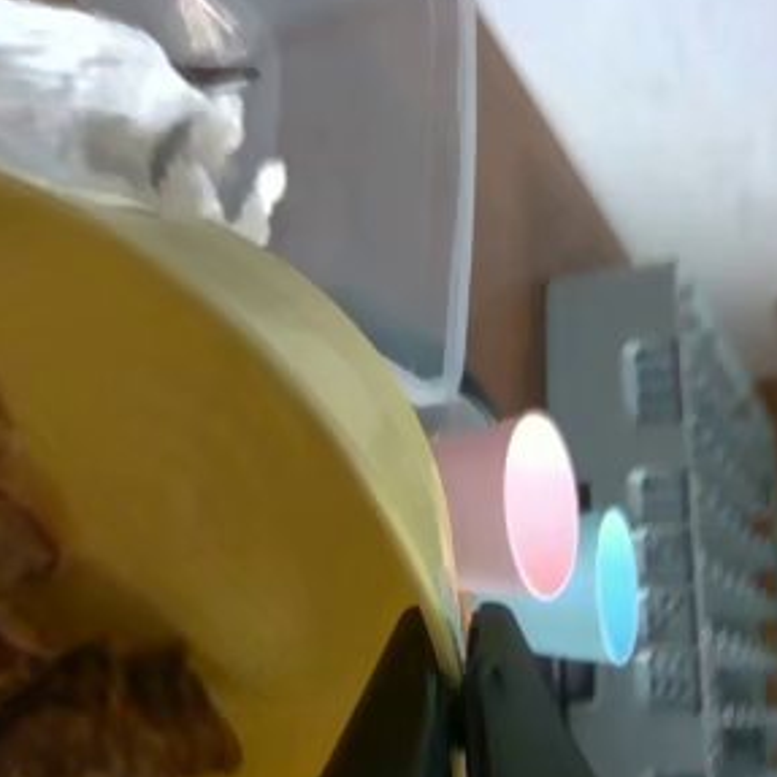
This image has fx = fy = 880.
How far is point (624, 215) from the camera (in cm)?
89.8
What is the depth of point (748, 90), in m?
0.72
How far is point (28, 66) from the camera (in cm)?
23.3
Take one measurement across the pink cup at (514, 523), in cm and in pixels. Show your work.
Physical size ≈ 6.7 cm
Edge pixels: (497, 426), (528, 594)
Size in pixels = sqrt((528 - 497)^2 + (594 - 426)^2) = 171 px
